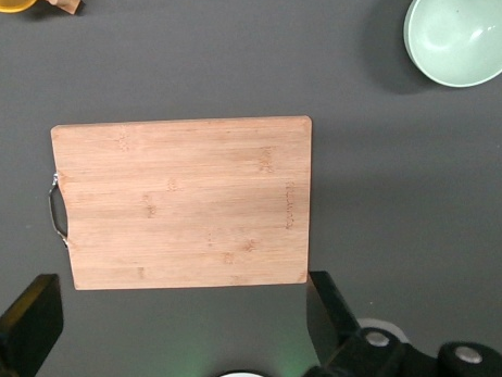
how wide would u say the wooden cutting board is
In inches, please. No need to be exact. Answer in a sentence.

Side to side, the width of the wooden cutting board is about 13 inches.

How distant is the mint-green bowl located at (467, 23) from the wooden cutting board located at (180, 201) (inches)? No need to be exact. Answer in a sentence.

A string stretched from the wooden cutting board to the mint-green bowl would measure 16 inches.

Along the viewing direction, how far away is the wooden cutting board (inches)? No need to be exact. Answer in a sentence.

The estimated depth of the wooden cutting board from the camera is 22 inches.

